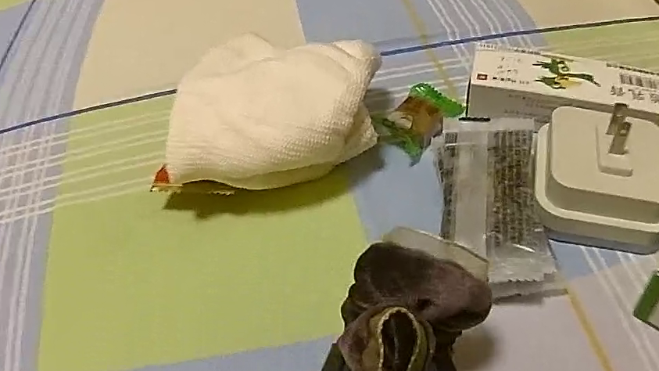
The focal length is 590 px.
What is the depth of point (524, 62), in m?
0.288
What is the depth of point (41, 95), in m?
0.313
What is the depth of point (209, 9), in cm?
36.8
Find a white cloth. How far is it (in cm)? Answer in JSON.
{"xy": [261, 117], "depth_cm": 23.5}
